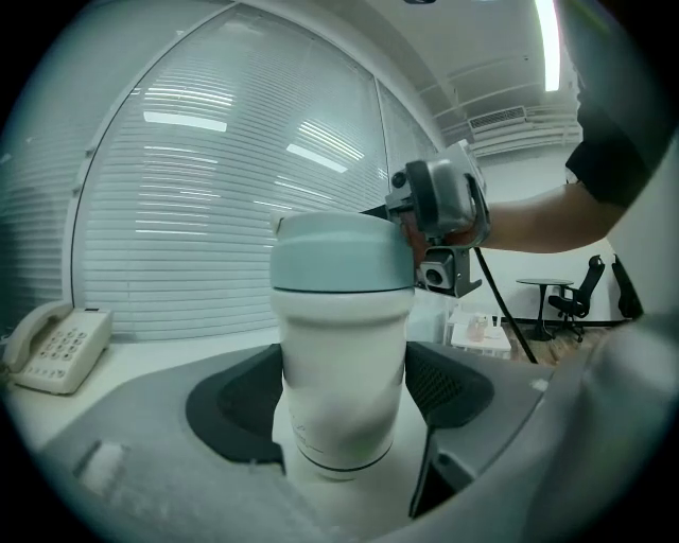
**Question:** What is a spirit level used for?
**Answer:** It is used to check whether a surface is perfectly horizontal or vertical.

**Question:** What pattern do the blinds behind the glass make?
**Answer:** They make rows of thin horizontal lines.

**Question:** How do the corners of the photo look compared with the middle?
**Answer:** The corners are dark, while the middle is much brighter.

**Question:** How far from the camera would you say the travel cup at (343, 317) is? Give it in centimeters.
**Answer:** 5.9 centimeters.

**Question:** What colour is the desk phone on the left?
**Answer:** Cream or off-white

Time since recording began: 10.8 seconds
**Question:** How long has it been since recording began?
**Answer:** It has been 10.8 seconds since recording began.

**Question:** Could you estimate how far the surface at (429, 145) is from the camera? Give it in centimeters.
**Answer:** 138.2 centimeters.

